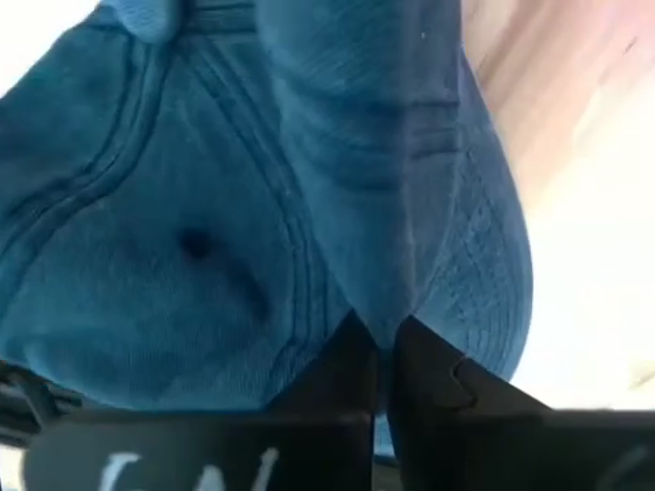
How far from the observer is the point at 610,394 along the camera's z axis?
0.22 meters

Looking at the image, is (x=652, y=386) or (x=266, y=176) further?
(x=652, y=386)

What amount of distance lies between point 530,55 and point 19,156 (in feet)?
0.51

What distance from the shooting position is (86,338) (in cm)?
14.0

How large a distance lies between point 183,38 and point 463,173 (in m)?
0.09

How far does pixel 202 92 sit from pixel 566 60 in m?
0.11

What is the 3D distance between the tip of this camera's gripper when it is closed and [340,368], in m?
0.04

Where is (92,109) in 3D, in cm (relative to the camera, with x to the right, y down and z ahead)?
(-7.1, -4.1, 13.4)

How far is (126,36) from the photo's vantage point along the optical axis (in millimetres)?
128

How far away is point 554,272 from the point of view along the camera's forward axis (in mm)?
173

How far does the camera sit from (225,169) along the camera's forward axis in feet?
0.45

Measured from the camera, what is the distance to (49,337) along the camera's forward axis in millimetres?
139

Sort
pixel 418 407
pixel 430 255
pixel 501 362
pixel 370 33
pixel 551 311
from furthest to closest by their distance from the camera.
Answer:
1. pixel 551 311
2. pixel 501 362
3. pixel 430 255
4. pixel 370 33
5. pixel 418 407

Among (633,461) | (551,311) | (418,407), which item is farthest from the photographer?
(551,311)

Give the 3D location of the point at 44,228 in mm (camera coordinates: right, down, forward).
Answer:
(-85, -5, 134)

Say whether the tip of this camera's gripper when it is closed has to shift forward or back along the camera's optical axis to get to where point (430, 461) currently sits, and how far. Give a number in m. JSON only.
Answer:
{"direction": "back", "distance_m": 0.044}

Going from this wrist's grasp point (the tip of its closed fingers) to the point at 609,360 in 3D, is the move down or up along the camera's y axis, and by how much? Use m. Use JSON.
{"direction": "down", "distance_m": 0.034}

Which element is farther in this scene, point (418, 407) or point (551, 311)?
point (551, 311)

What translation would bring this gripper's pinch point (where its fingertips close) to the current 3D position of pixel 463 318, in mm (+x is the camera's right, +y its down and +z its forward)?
(32, 4, 35)

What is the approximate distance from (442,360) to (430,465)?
0.053ft

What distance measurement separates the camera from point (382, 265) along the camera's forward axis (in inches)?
4.62

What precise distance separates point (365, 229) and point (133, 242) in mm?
73

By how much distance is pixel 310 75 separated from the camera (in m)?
0.12

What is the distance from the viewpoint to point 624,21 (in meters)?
0.12

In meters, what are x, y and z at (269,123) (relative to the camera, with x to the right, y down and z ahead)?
(-0.017, -0.035, 0.129)
